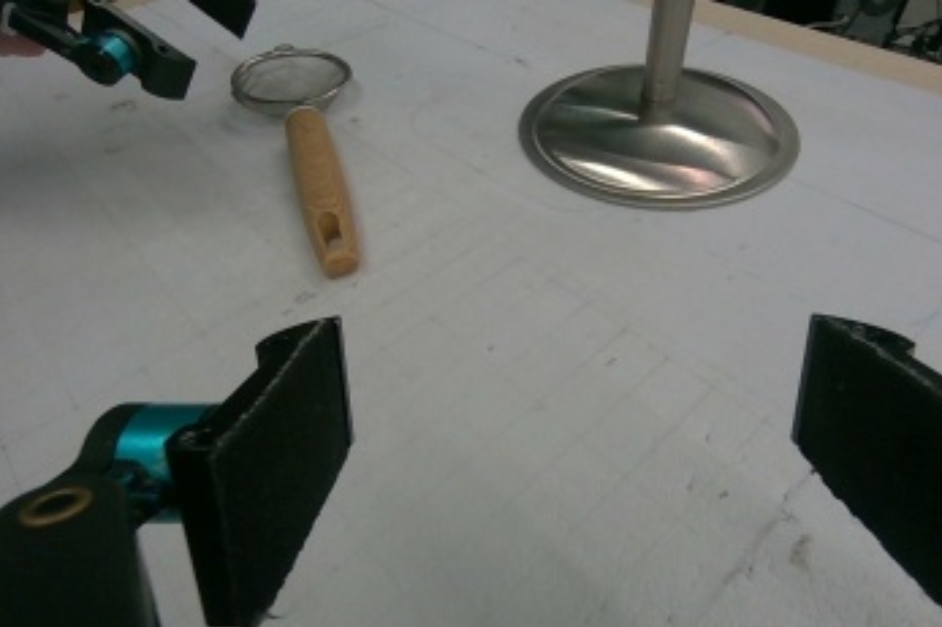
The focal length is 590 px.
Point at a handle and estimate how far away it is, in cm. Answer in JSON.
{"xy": [324, 196], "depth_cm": 26.8}
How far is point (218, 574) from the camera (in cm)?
6.7
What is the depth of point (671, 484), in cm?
18.2
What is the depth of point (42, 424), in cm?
20.8
